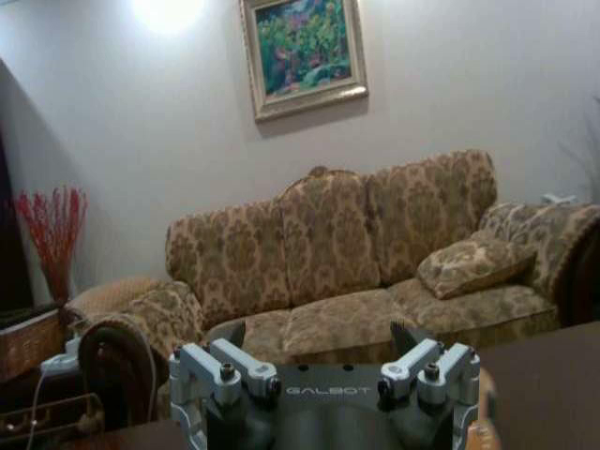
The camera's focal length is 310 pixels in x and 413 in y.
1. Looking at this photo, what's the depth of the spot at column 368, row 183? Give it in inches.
73.0 in from the camera.
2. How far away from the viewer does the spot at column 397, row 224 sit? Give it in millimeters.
1776 mm.
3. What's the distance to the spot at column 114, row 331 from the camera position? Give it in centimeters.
It's about 130.0 cm away.
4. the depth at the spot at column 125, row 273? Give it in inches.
Somewhere near 86.3 in.
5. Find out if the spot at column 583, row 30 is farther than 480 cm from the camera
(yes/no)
no
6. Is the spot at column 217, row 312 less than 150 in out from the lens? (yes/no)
yes
